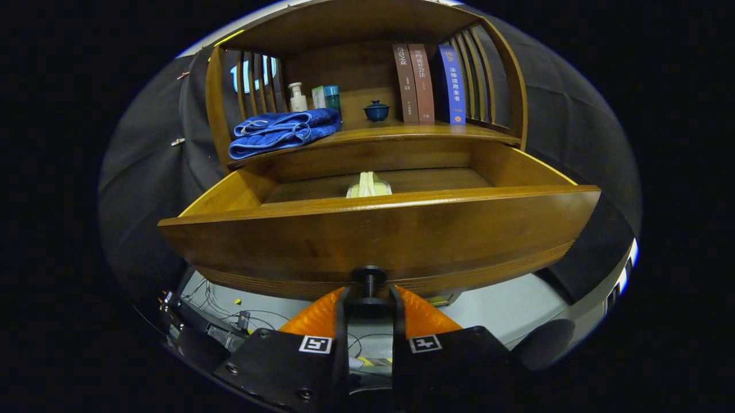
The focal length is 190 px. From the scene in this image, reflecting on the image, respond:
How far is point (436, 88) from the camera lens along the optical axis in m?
0.352

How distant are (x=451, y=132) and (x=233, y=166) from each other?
376 millimetres

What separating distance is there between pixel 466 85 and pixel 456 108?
10.7 centimetres

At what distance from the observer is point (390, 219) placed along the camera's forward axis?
10.6 cm

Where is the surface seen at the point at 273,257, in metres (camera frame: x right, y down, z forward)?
(-0.075, 0.038, 0.126)

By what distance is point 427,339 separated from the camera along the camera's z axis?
0.194 feet

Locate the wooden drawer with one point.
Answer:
(379, 229)

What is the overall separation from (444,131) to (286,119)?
0.846 ft

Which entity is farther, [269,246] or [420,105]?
[420,105]

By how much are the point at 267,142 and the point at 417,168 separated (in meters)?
0.310

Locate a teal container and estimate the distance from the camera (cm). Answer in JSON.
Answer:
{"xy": [332, 97], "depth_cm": 38.6}

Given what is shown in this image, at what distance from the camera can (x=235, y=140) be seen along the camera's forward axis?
0.243 meters

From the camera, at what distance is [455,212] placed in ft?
0.338

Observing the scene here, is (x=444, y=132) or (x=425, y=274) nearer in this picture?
(x=425, y=274)

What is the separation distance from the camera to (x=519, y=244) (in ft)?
0.399

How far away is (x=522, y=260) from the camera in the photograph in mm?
134

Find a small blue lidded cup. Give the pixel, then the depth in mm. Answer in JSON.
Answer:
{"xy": [376, 110], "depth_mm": 396}

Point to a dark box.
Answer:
(221,332)

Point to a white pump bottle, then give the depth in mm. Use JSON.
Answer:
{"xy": [297, 97], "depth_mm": 376}

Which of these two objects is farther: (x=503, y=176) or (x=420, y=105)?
(x=420, y=105)

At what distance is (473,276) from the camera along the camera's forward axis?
13.9 cm

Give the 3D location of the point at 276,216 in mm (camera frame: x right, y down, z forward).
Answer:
(-58, 2, 105)

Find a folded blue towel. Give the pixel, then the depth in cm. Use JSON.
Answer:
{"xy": [281, 132], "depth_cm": 23.8}
